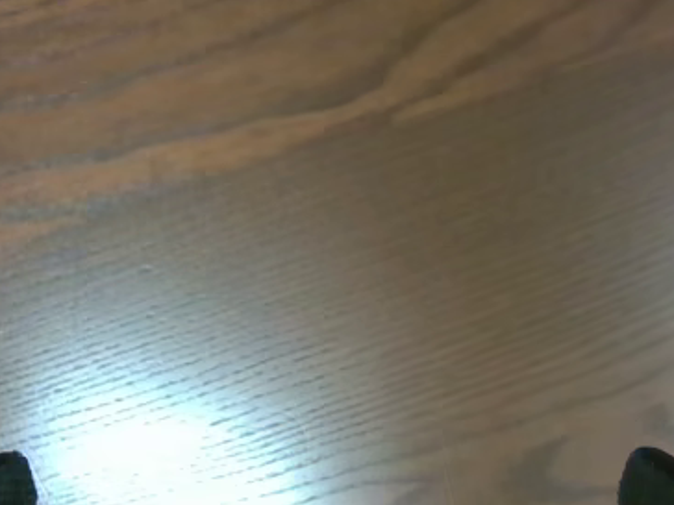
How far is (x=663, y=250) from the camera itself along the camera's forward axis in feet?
0.975

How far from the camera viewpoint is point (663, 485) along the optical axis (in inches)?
3.30

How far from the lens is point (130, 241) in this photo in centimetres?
25.4

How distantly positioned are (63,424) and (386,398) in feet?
0.494

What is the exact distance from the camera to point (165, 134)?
9.72 inches

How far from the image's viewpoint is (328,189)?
0.263 metres

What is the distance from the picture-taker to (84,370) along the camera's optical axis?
0.861ft

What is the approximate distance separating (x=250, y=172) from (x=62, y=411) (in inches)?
5.43

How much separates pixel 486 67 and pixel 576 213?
0.081 meters

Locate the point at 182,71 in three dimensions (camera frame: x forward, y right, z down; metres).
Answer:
(0.243, -0.062, -0.073)

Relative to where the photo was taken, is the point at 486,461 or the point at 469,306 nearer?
the point at 469,306

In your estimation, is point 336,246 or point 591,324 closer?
point 336,246

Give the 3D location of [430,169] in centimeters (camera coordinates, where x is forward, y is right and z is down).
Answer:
(26.9, 4.1, -3.7)

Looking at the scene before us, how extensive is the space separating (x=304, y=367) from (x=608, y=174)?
0.548 feet

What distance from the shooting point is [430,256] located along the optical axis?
0.911 ft

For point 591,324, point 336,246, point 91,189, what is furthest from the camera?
point 591,324

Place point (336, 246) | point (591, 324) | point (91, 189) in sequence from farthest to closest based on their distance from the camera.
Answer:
1. point (591, 324)
2. point (336, 246)
3. point (91, 189)

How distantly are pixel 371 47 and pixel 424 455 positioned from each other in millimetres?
197

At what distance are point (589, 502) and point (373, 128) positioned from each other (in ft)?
0.769

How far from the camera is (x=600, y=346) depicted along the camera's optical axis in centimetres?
30.4

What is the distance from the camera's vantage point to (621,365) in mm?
308

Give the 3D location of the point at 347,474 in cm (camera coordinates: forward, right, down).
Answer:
(29.6, 0.5, 11.1)

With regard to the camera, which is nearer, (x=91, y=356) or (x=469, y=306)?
(x=91, y=356)
